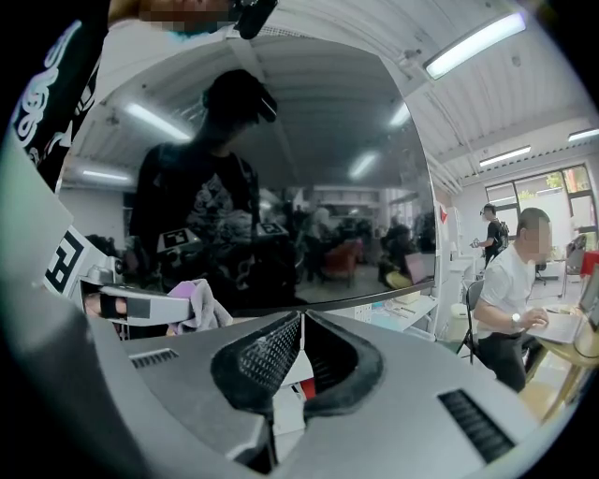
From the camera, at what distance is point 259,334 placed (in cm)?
6.8

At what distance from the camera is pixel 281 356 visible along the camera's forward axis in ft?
0.24

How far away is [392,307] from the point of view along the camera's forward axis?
0.96 m

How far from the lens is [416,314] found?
82.8 centimetres

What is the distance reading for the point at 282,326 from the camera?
79 mm

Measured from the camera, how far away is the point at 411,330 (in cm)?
71.3

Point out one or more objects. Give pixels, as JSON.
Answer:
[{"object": "screen", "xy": [282, 186]}, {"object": "cloth", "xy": [201, 308]}]

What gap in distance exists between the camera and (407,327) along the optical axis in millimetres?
724

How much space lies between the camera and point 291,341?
0.08 meters
